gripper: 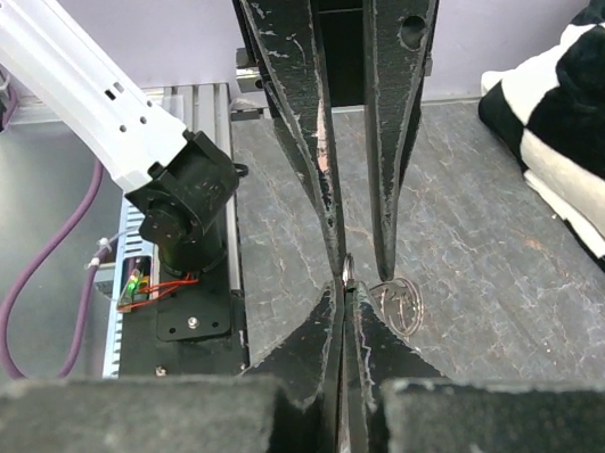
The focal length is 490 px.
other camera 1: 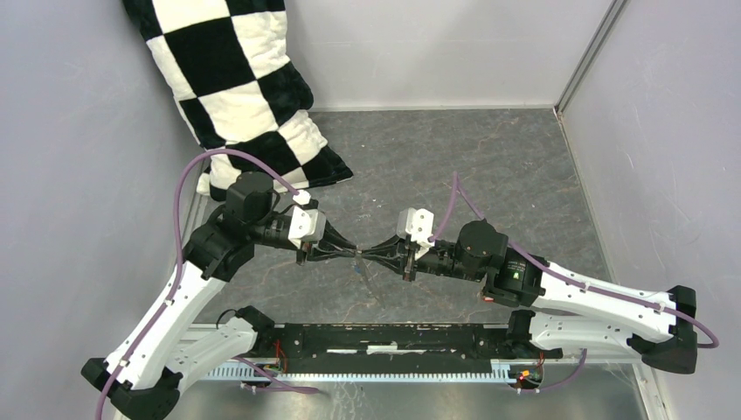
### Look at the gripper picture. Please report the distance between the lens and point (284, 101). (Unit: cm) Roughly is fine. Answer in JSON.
{"result_cm": 15}

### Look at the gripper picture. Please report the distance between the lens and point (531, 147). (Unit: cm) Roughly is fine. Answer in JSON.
{"result_cm": 56}

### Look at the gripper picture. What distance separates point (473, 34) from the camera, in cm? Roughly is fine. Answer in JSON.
{"result_cm": 72}

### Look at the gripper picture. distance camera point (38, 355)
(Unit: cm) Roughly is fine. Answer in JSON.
{"result_cm": 48}

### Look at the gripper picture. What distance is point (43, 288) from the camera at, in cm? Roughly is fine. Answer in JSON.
{"result_cm": 52}

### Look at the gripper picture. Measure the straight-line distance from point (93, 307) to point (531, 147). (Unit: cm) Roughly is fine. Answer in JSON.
{"result_cm": 51}

